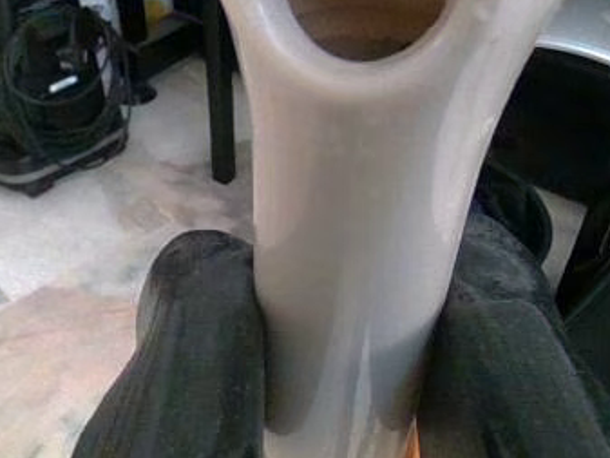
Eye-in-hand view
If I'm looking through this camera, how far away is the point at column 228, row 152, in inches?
51 inches
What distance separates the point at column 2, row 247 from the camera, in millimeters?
1173 millimeters
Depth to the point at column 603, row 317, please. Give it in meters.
0.83 meters
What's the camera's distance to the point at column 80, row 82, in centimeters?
121 centimeters
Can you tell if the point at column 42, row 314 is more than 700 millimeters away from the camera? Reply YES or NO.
YES
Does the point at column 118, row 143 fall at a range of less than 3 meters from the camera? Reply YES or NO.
YES
